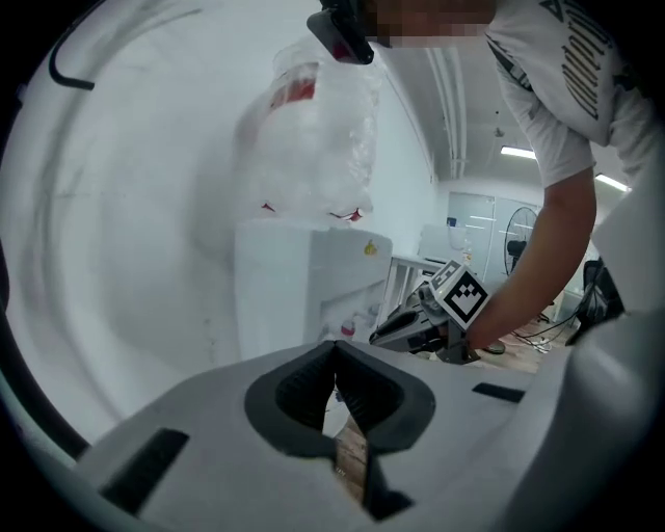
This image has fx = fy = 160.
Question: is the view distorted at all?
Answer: yeah, it has a wide fisheye look with curved, dark edges.

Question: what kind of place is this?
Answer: an indoor room with white walls

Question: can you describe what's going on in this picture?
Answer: a person in a white t-shirt is leaning in and holding a gripper device with a black and white square marker on it. there's a white box-shaped appliance with a big clear plastic bag on top, and dark gripper jaws show up close at the bottom. a fan and some cables are in the background.

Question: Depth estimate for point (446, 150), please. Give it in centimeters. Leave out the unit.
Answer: 238.7

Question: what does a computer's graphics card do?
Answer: it handles drawing images and video so they can be shown on the screen.

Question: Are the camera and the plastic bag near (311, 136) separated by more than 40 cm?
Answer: No

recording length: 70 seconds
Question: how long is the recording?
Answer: the recording is 70 seconds long.

